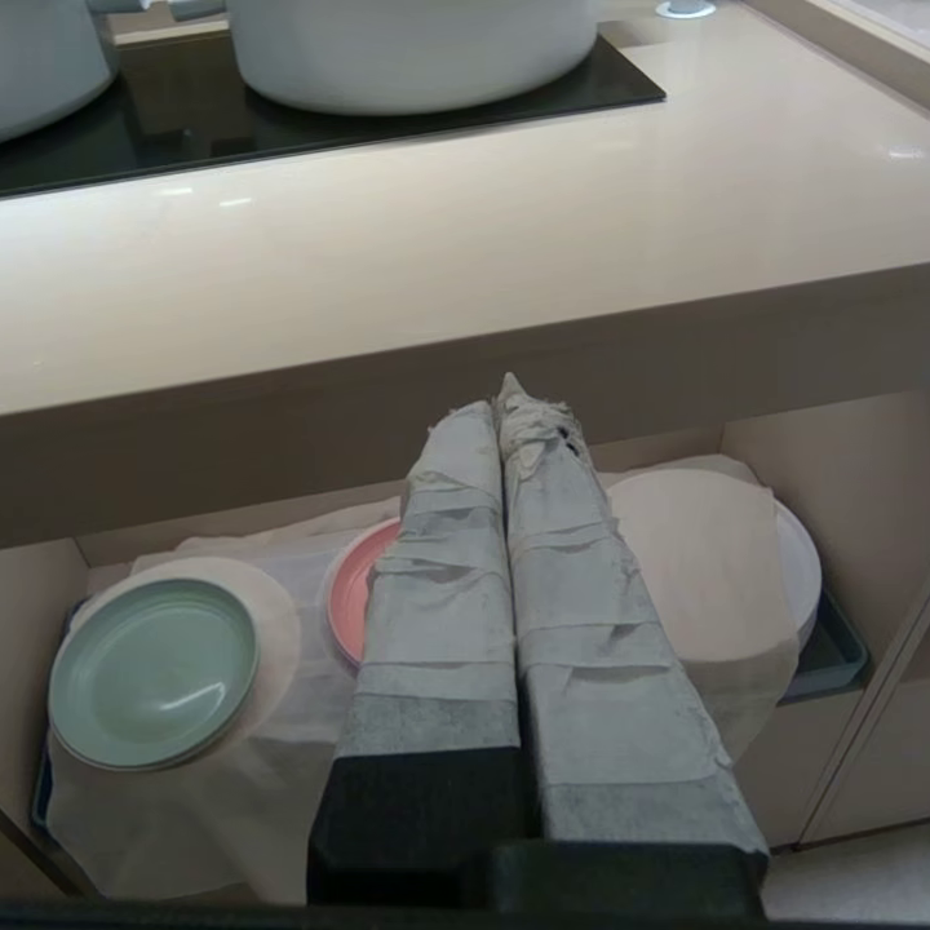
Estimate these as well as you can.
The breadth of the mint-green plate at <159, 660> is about 0.19 meters.
